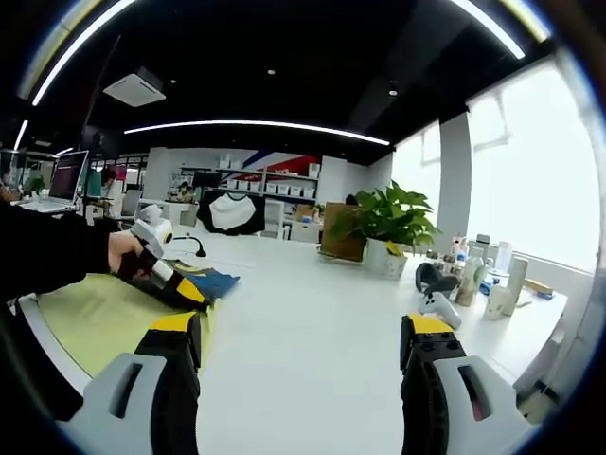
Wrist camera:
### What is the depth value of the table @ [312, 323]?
It's 33.5 centimetres away.

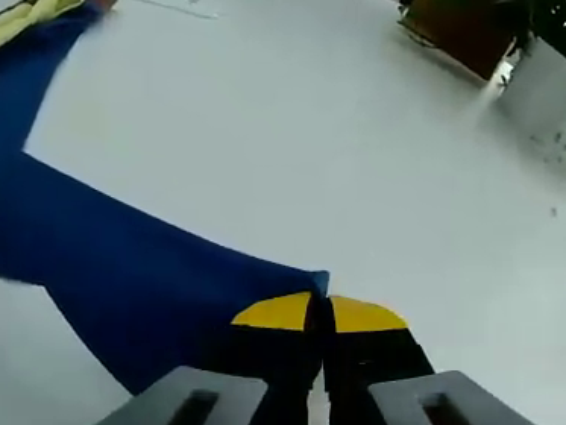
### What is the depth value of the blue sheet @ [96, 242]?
It's 11.0 centimetres away.

